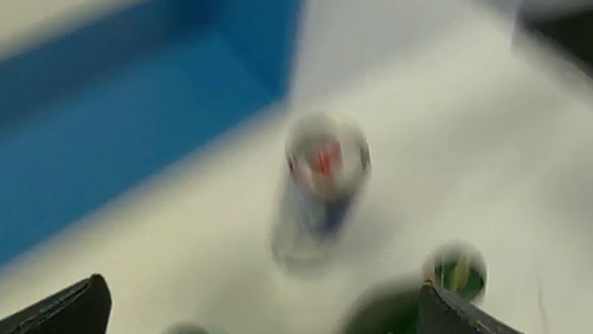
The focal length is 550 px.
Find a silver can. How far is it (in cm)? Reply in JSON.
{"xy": [329, 157], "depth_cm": 33.2}
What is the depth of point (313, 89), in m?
0.527
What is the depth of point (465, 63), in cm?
56.4
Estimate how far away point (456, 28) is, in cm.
58.6
